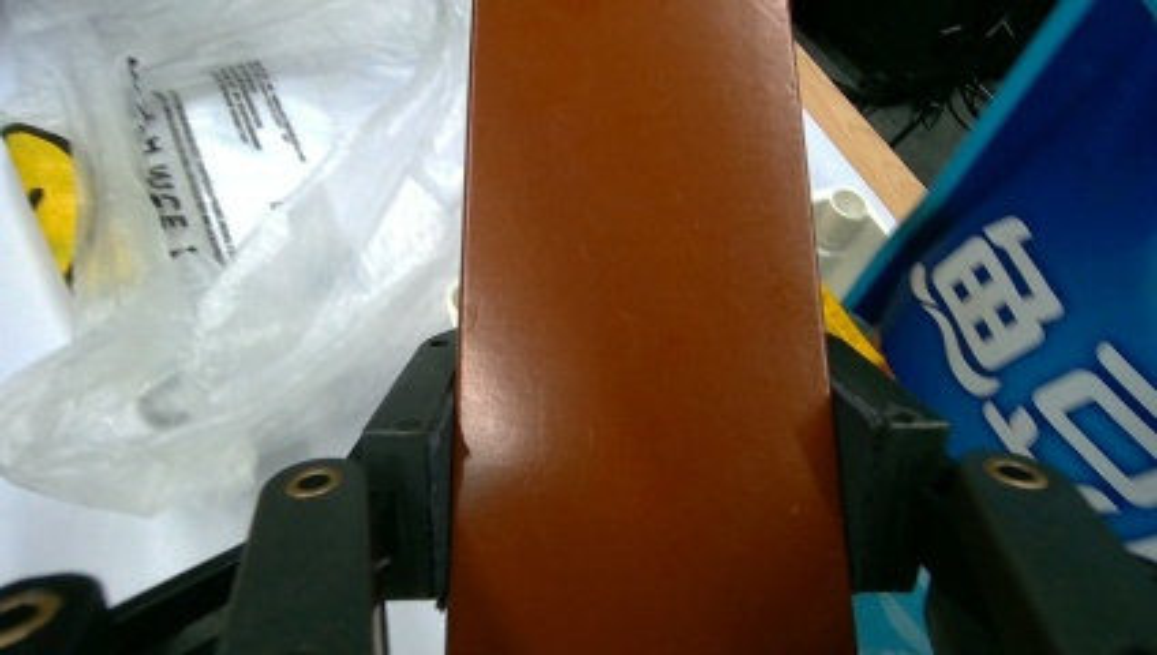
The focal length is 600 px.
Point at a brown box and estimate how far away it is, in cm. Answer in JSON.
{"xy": [634, 274], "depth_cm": 8.0}
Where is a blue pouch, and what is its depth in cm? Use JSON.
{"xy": [1038, 315], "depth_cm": 14.6}
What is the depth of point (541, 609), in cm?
7.2
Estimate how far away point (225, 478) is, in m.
0.211
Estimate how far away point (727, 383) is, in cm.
7.8
